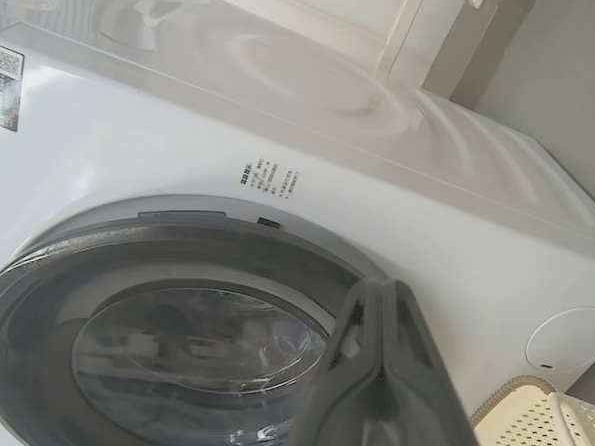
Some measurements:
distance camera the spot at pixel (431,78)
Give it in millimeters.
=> I'd say 1308 millimeters.
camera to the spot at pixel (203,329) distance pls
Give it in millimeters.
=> The spot at pixel (203,329) sits about 546 millimeters away.
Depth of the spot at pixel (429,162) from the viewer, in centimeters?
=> Roughly 53.7 centimeters.
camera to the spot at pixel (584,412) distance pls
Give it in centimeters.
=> It's roughly 47.8 centimeters from the lens.
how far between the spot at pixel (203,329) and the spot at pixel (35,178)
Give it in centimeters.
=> About 21.5 centimeters apart.
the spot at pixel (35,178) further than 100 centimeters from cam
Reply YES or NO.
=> NO.
